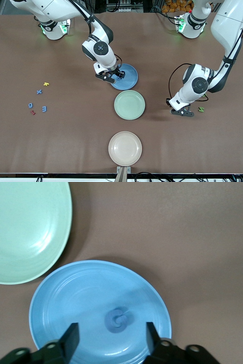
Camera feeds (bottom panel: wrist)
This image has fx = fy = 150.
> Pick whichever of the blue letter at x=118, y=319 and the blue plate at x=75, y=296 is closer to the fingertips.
the blue letter
